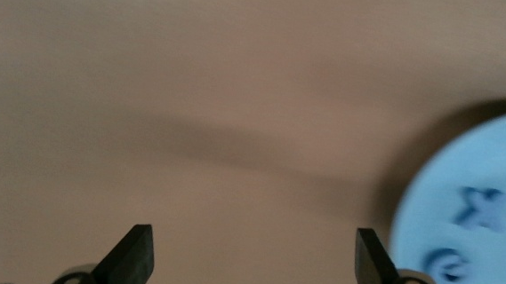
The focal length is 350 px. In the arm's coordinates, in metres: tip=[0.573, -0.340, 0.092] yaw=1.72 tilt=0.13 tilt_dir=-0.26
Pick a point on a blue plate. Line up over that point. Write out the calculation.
Blue plate: pixel (476, 223)
Going straight down, the gripper lands at: (269, 168)
Offset right in the picture ≈ 0.152 m
Offset up in the picture ≈ -0.039 m
Picture right, in the arm's axes = (cos(yaw), sin(yaw)) = (cos(1.72), sin(1.72)) = (-0.149, 0.989)
Picture up, in the arm's axes = (-sin(yaw), cos(yaw)) = (-0.989, -0.149)
Move = offset right × picture right + offset up × picture up = 0.152 × (-0.149, 0.989) + (-0.039) × (-0.989, -0.149) = (0.016, 0.156) m
Target = tip + move = (0.573, -0.340) + (0.016, 0.156) = (0.589, -0.184) m
Length of the move = √(0.016² + 0.156²) = 0.157 m
Lined up to begin with (within 0.02 m)? 0.157 ≥ 0.02, so no
